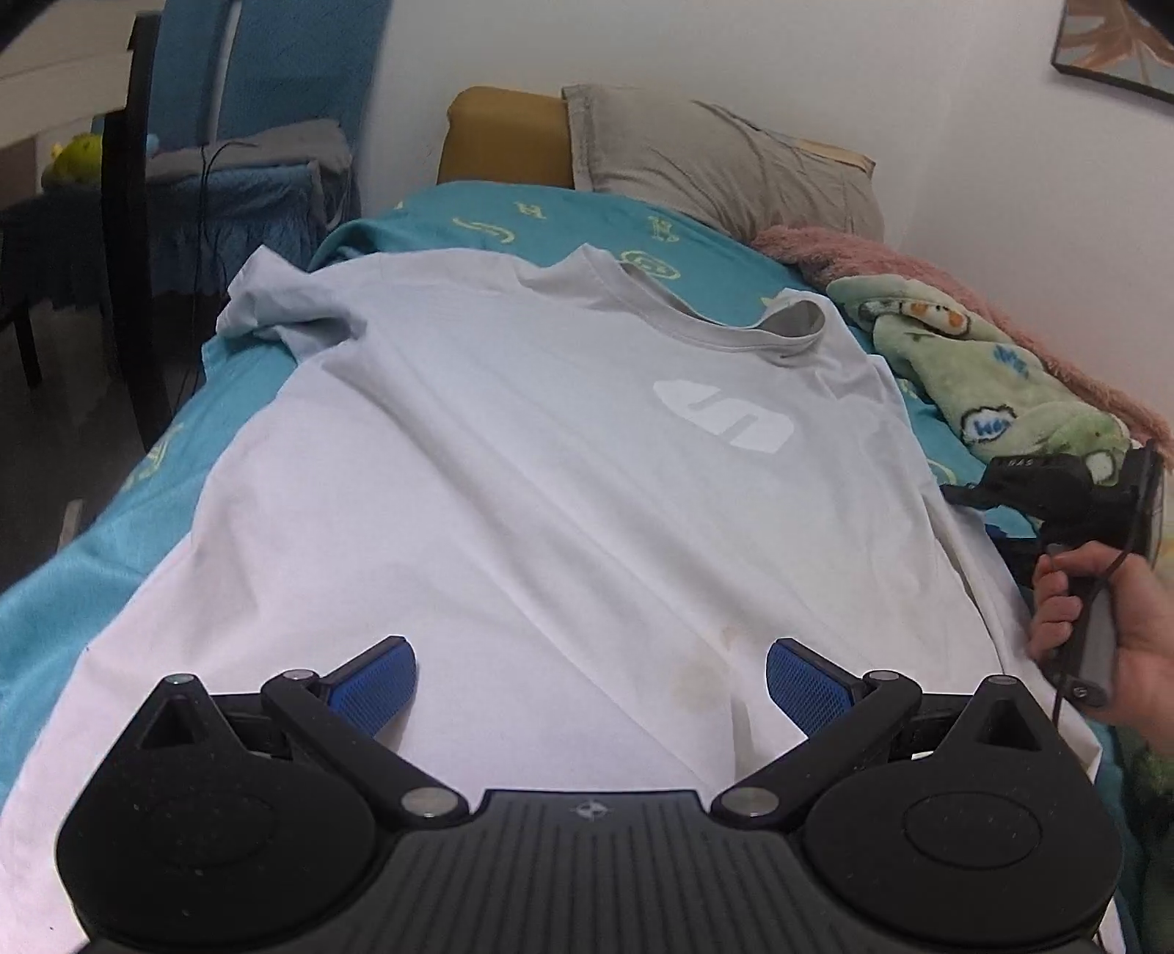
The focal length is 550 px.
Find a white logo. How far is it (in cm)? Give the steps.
Location: (723, 414)
Edges: (653, 385), (786, 442)
Size in pixels = √((786 − 653)² + (442 − 385)²) = 145 px
Real size ≈ 9.6 cm
Depth = focal length × real size / size in pixels = 550 × 9.6 / 145 = 36.4 cm
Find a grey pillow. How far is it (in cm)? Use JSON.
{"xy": [726, 161], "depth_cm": 83.2}
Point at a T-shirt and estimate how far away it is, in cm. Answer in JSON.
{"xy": [513, 470], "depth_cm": 23.8}
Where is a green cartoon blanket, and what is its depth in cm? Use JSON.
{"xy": [984, 382], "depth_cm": 54.2}
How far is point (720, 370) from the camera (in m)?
0.405
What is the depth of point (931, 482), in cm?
37.1
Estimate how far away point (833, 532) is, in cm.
27.9
